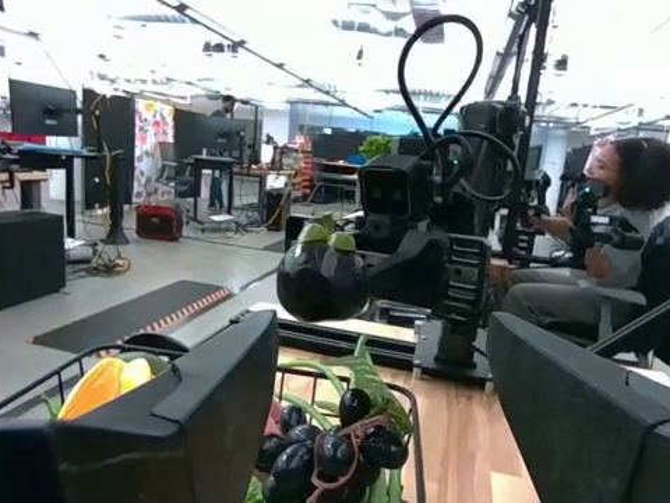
Estimate depth: the basket at column 348, row 445.
Close to 0.22 meters.

For the spot at column 136, row 221 and the spot at column 105, row 169, which is farther from the camera?
Looks like the spot at column 136, row 221.

If you stretched a string from the spot at column 148, row 60 straight to the basket at column 348, row 445, how long would it be?
approx 6.19 meters

Please report how much more distance separates the camera from the spot at column 148, row 60 than from the spot at column 468, row 171.
The gap is 5.07 meters.

Of the two, the spot at column 2, row 168 and the spot at column 180, row 383, which is closest to the camera?
That would be the spot at column 180, row 383.

Estimate the camera's range to the spot at column 593, row 460.
Its depth is about 0.07 meters.

In three-dimensional space, how far apart are the spot at column 105, row 169 and the spot at column 2, row 168?
Somewhere around 1.16 meters.

